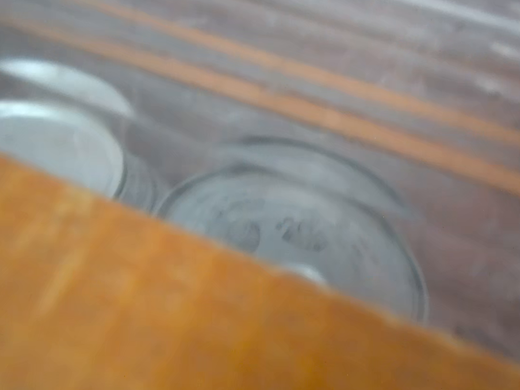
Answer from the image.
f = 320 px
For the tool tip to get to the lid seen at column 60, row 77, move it 0.168 m left, 0.041 m up and 0.168 m forward.
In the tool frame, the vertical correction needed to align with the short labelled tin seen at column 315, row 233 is 0.026 m down.
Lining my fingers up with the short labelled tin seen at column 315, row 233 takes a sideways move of 0.011 m right.
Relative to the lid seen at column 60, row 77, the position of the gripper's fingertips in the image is lower.
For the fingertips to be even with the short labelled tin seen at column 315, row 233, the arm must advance 0.090 m.
